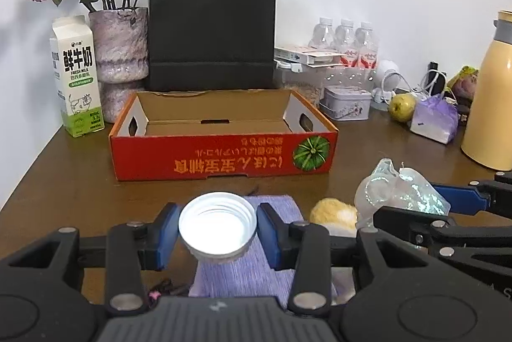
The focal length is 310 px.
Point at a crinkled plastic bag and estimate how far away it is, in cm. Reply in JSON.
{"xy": [396, 185], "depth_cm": 16.1}
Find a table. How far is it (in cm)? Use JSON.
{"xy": [61, 181], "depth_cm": 43.2}
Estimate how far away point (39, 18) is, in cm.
63.0
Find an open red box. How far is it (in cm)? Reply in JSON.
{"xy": [221, 154], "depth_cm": 43.2}
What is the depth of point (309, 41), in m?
0.74
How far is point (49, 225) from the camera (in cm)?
33.8
